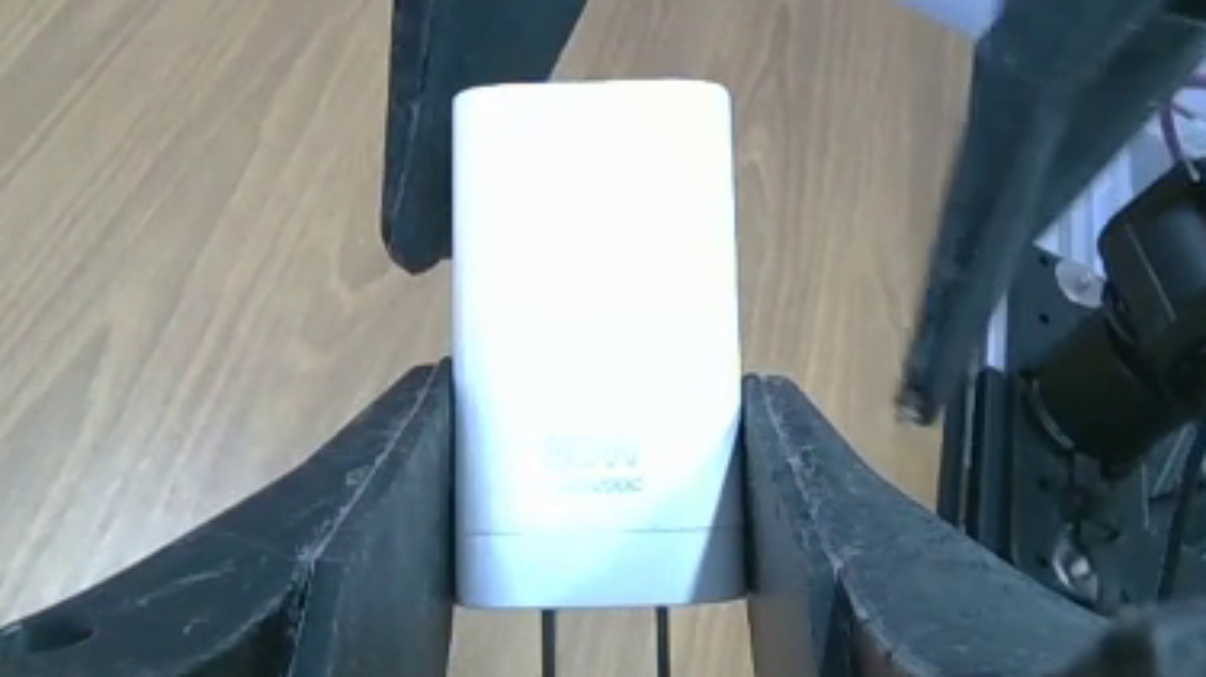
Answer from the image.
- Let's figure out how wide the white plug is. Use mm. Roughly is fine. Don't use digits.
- thirty-one millimetres
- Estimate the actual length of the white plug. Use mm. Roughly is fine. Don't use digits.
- fifty-six millimetres
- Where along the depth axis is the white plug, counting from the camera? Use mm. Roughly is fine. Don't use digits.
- one hundred thirty-three millimetres
